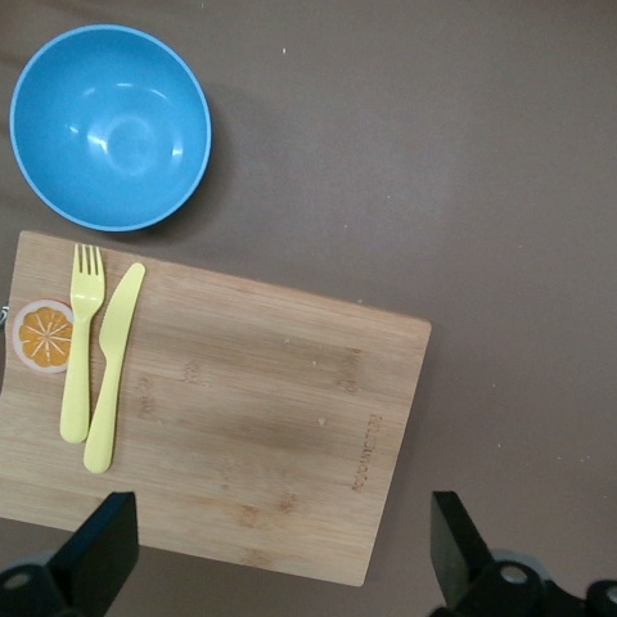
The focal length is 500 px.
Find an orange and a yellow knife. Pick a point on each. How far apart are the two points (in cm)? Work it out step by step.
Orange: at (43, 327), depth ≈ 38.8 cm
Yellow knife: at (116, 321), depth ≈ 38.8 cm
Offset across the image ≈ 5.8 cm
Depth offset = 38.8 − 38.8 = 0.0 cm
Total distance = √(offset across the image² + depth offset²) = √(5.8² + 0.0²) = 5.8 cm
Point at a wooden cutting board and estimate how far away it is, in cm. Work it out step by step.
Pixel: (265, 404)
Edges: (6, 373), (398, 452)
Size in pixels = √((398 − 6)² + (452 − 373)²) = 400 px
True size ≈ 32.3 cm
Distance = focal length × true size ÷ size in pixels = 500 × 32.3 ÷ 400 = 40.4 cm
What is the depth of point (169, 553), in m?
0.432
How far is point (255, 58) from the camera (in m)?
0.384
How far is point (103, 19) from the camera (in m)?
0.378
